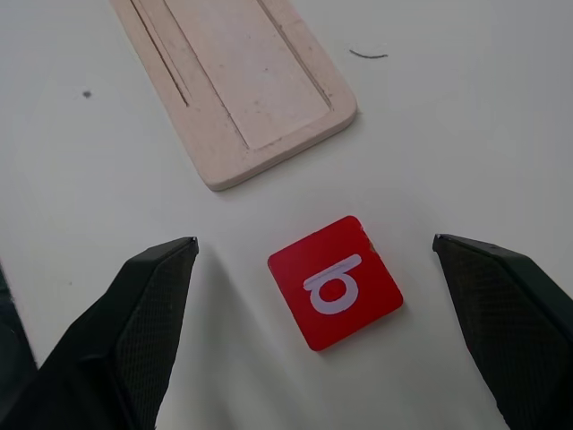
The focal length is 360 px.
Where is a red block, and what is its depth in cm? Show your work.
Position in the image: (337, 286)
Edges: (308, 236), (359, 328)
Span in pixels = √((359 − 308)² + (328 − 236)²) = 105 px
Physical span ≈ 3.0 cm
Distance from the camera = focal length × physical span / span in pixels = 360 × 3.0 / 105 = 10.3 cm
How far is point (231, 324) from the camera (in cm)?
11.3
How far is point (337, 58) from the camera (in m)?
0.14
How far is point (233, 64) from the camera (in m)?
0.14
